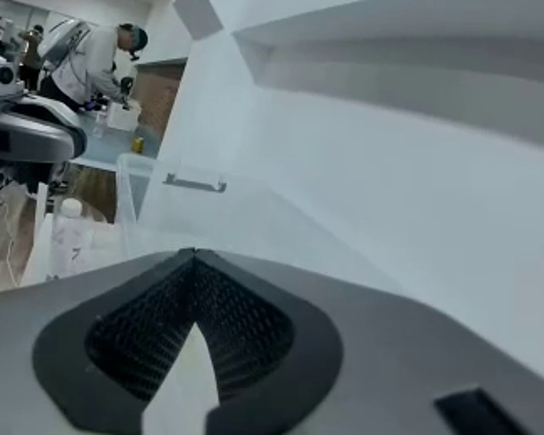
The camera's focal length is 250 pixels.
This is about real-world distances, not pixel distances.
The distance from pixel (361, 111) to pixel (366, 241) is 9.7 in.
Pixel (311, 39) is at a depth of 20.3 in.
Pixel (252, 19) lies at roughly 20.9 in from the camera.
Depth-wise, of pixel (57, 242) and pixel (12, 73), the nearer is pixel (12, 73).
